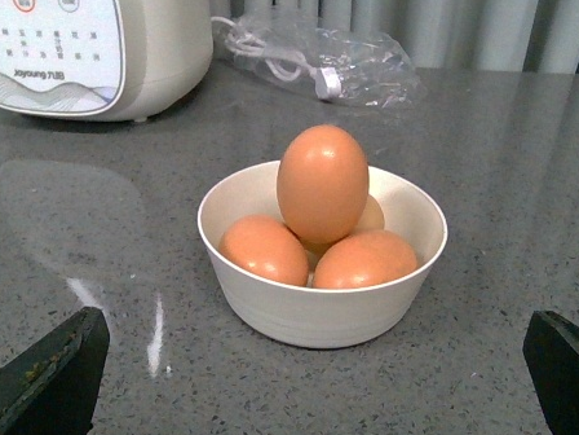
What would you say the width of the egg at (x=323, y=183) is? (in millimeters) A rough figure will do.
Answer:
42 mm or so.
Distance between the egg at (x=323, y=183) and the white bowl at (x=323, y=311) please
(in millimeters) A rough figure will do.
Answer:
Looks like 56 mm.
